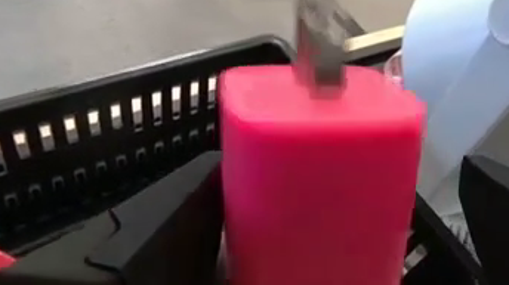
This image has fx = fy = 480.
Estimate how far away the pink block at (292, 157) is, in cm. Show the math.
True size ≈ 3.6 cm
Edges: (222, 160), (420, 154)
Apparent size = √((420 - 222)² + (160 - 154)²) = 198 px
Distance from the camera = focal length · true size / apparent size = 480 · 3.6 / 198 = 8.7 cm
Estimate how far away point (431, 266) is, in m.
0.144
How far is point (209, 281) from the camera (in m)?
0.095
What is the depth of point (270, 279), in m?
0.090
